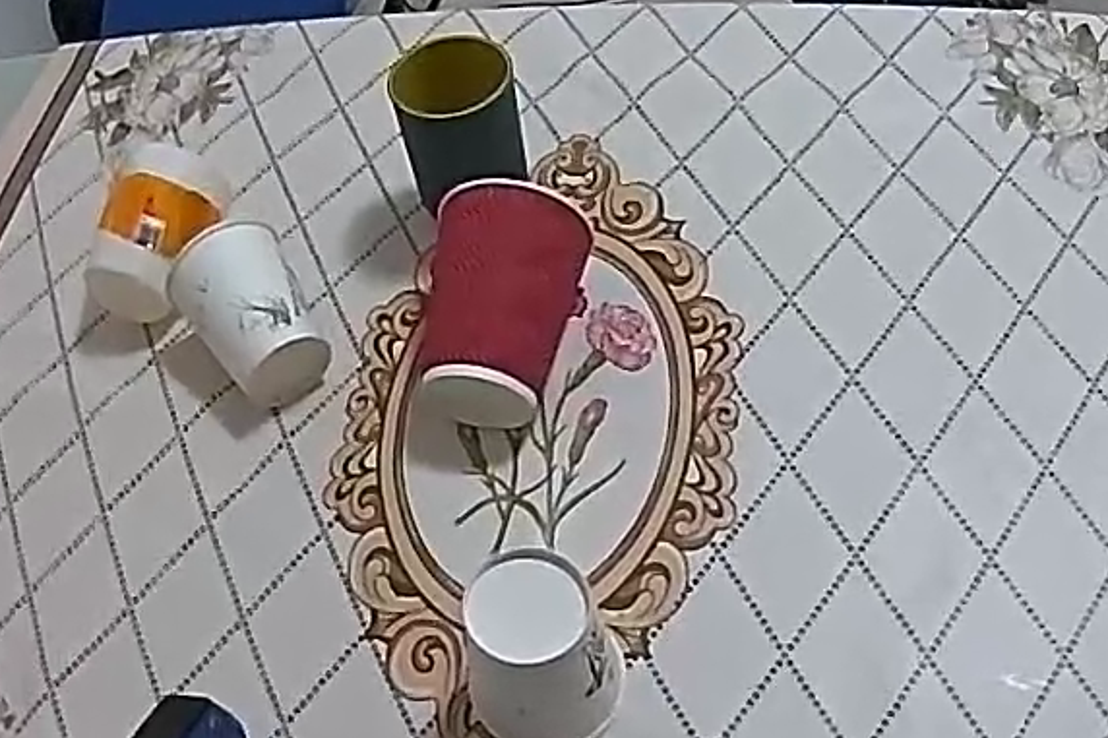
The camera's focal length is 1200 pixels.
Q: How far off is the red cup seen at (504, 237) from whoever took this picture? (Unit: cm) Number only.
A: 62.6
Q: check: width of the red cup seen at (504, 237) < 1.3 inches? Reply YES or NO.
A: NO
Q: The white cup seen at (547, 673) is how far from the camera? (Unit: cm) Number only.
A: 48.7
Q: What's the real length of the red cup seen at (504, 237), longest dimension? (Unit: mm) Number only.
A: 134
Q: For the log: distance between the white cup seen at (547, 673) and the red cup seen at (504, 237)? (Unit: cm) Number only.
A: 24.5
